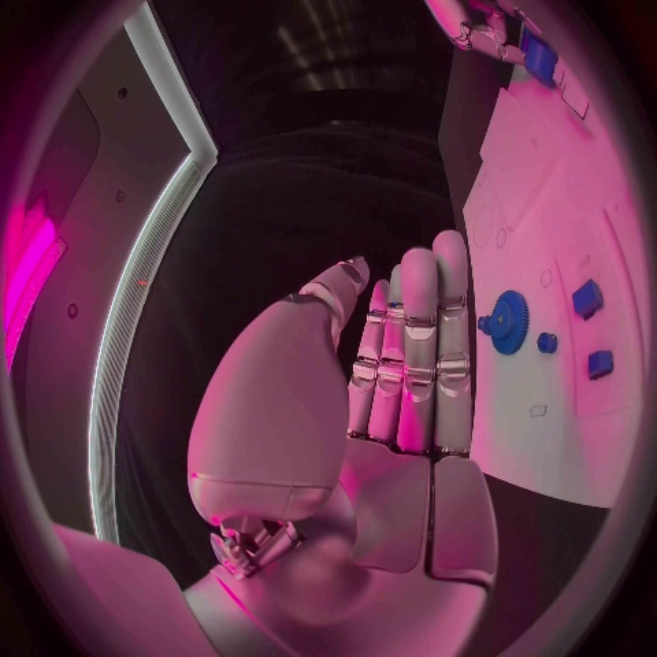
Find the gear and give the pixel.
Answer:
(509, 322)

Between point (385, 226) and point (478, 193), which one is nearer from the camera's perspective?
point (478, 193)

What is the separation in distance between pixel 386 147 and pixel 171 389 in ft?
4.691

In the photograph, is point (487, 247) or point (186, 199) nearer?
point (487, 247)

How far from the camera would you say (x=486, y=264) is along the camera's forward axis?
22.4 cm

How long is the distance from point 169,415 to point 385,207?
119.2 cm

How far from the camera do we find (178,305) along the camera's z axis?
2.508 feet

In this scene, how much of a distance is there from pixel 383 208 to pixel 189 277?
972mm

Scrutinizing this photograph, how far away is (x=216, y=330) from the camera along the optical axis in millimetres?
678

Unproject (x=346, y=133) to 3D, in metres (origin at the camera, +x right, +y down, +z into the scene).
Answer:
(0.094, -0.921, 0.851)

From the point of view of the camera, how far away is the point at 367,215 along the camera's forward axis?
671mm

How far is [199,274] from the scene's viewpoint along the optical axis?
0.783 m

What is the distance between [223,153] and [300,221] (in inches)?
44.78

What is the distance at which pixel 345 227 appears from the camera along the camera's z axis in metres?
0.673

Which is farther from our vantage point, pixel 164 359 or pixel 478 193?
pixel 164 359

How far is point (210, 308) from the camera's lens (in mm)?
713

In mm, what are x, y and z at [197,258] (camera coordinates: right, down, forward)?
(-708, -312, 819)

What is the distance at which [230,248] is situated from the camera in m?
0.773
